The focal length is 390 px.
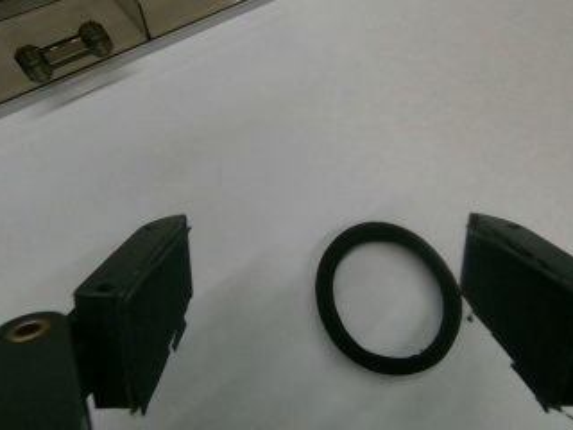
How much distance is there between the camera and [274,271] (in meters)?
0.131

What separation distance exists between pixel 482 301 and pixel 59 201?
5.48 inches

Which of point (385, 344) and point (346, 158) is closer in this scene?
point (385, 344)

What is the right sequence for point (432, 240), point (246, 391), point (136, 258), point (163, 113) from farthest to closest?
point (163, 113)
point (432, 240)
point (246, 391)
point (136, 258)

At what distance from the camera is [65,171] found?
0.480 feet

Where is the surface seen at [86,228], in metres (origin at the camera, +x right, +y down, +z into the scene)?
(-0.070, 0.005, 0.136)

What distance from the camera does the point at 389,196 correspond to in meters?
0.147

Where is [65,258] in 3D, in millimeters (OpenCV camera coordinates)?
(-74, 15, 130)

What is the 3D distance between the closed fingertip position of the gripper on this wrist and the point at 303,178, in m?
0.042

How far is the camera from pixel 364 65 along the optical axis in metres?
0.180

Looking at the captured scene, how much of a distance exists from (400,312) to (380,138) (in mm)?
71

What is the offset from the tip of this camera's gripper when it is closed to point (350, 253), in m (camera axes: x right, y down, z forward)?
(0.012, 0.006, 0.021)

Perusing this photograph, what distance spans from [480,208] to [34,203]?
164 mm

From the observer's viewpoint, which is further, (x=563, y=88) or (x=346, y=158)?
(x=563, y=88)

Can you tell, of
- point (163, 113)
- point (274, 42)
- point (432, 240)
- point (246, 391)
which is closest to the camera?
point (246, 391)

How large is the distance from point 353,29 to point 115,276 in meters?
0.172

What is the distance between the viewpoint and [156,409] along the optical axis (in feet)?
0.360

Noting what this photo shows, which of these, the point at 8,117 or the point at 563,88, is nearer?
the point at 8,117

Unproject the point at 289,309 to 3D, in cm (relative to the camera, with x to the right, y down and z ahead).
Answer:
(0.1, 3.0, 12.5)

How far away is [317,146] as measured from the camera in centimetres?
15.6

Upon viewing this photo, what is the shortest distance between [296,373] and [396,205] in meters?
0.070

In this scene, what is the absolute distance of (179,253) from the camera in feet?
0.288

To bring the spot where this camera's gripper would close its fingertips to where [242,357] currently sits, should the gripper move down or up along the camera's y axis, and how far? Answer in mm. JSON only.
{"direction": "down", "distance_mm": 35}

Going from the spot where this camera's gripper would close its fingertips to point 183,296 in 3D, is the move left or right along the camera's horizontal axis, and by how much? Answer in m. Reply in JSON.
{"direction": "left", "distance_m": 0.034}

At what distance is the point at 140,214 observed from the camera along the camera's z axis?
13.9 centimetres

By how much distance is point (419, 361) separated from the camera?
0.117 meters

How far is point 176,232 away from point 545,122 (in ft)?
0.538
